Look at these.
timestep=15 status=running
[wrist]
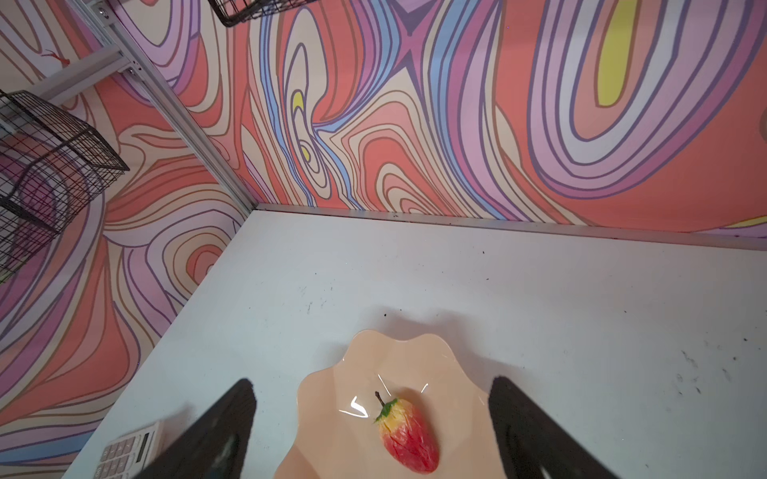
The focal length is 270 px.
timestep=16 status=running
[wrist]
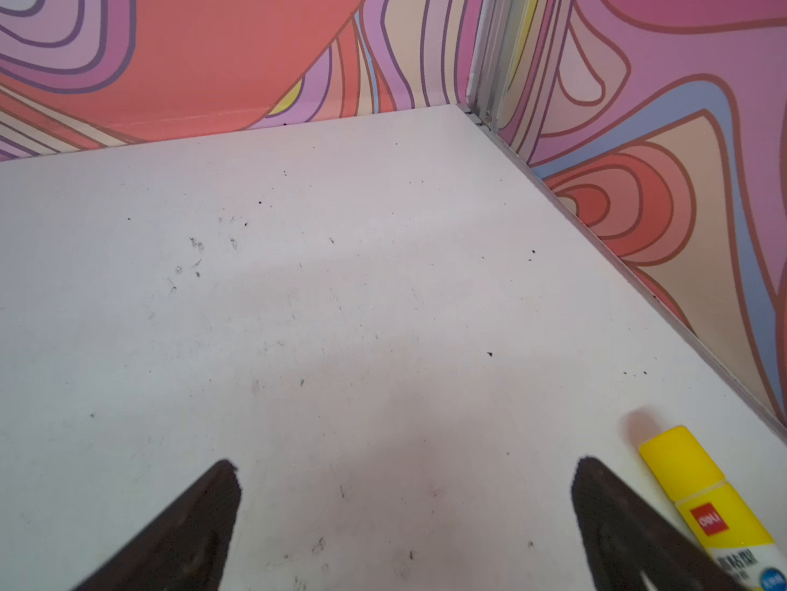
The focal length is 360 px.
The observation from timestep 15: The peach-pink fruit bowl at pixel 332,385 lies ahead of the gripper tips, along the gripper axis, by 17 cm.
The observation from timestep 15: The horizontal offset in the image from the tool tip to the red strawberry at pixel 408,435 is 4 cm to the right.
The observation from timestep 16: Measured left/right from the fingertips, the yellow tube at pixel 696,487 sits 14 cm to the right.
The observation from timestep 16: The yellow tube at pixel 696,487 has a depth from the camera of 17 cm.
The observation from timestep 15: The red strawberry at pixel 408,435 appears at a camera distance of 29 cm.
